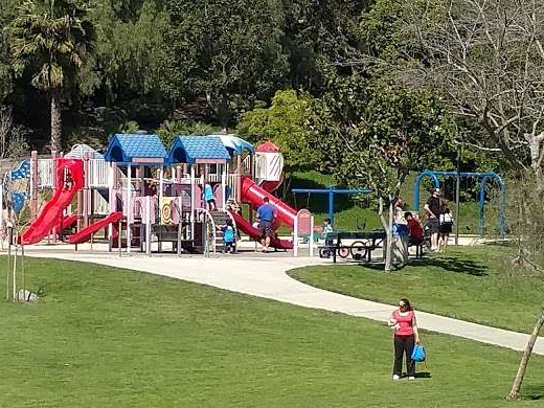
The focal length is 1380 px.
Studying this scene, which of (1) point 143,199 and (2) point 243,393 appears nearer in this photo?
(2) point 243,393

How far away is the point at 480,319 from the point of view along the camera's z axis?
120ft

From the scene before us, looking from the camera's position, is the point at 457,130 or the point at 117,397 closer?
the point at 117,397

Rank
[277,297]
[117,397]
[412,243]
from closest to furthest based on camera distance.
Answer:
1. [117,397]
2. [277,297]
3. [412,243]

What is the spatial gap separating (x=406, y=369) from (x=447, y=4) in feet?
150

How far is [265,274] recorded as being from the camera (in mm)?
42006

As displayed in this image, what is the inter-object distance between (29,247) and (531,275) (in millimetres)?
26839

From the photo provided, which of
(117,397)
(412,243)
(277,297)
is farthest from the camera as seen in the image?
(412,243)

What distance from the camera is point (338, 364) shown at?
94.3 feet

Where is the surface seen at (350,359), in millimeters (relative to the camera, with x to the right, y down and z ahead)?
(1687, 3321, 29614)

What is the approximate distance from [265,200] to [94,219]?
21.1ft

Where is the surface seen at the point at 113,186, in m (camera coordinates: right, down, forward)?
(-5.67, -0.62, 49.30)

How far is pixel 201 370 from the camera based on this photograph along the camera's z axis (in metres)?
27.5

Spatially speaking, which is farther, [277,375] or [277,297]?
[277,297]

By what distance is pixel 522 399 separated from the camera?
965 inches

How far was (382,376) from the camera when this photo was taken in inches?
1073

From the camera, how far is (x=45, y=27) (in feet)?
210

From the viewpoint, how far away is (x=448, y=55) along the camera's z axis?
53.8 meters

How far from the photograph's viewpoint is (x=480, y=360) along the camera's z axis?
2984 cm

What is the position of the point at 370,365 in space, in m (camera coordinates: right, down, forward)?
(2.05, 3.36, 28.80)

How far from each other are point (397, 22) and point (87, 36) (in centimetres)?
1886

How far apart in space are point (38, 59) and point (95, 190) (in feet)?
58.8

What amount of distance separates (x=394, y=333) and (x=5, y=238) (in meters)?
25.5
